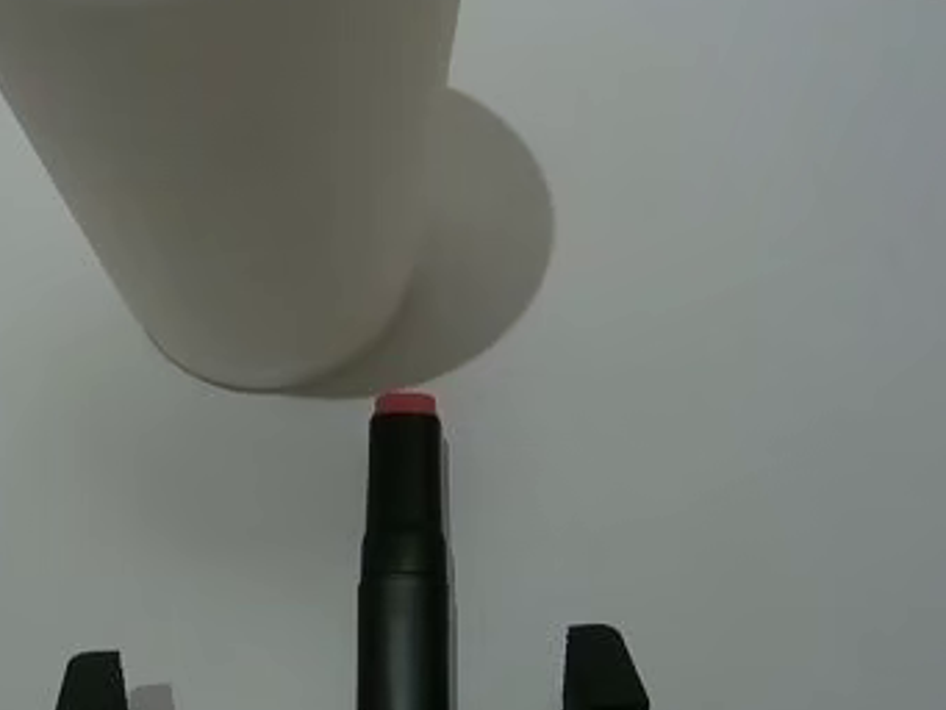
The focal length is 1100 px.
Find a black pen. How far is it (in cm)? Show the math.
Position in the image: (400, 603)
Endpoints: (357, 642), (446, 644)
Span in the image = √((446 - 357)² + (644 - 642)²) = 89 px
Actual span ≈ 1.4 cm
Distance from the camera = focal length · actual span / span in the image = 1100 · 1.4 / 89 = 17.3 cm
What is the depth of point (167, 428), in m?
0.215
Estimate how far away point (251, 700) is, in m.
0.187
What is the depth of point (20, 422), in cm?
21.9
